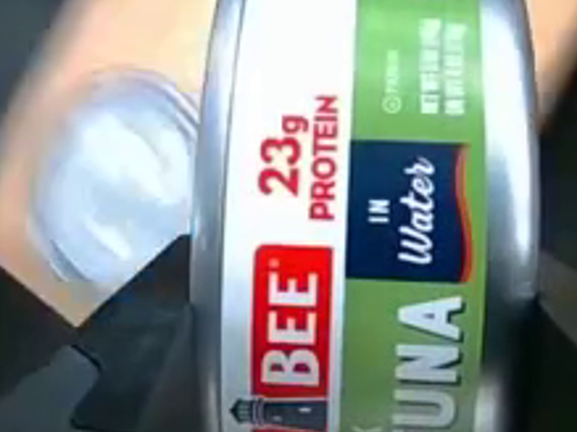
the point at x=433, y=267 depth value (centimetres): 8.1
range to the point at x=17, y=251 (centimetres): 37.3
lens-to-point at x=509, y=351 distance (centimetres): 8.4
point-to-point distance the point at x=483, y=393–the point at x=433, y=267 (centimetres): 1.4
